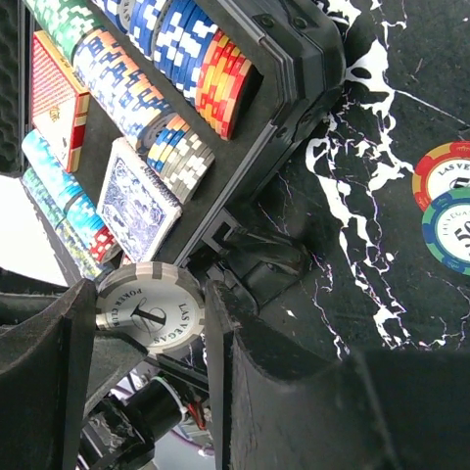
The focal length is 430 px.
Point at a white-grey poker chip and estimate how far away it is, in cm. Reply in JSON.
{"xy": [150, 298], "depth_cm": 14.3}
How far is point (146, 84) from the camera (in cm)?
23.0
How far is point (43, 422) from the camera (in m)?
0.08
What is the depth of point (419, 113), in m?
0.18
